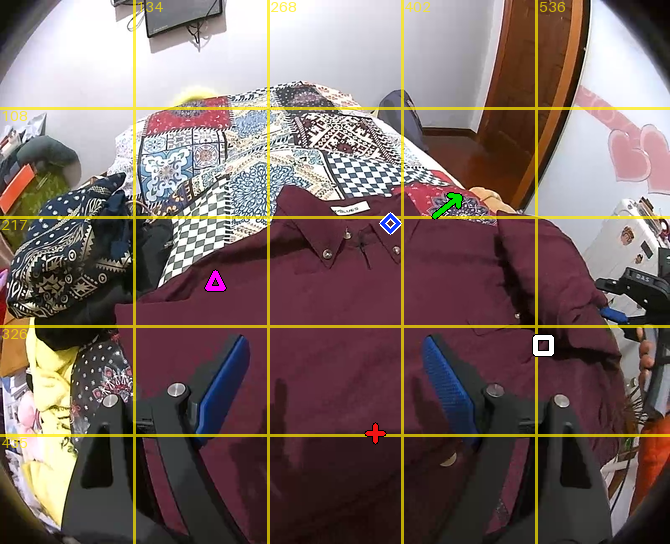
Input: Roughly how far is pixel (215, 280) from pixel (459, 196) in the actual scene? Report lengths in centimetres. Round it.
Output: 40 cm.
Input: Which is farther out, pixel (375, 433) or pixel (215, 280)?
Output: Pixel (215, 280).
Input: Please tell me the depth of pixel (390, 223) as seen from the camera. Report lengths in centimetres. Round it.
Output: 32 cm.
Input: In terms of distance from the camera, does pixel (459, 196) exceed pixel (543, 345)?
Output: Yes.
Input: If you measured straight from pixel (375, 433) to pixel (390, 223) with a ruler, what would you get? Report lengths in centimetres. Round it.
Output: 25 cm.
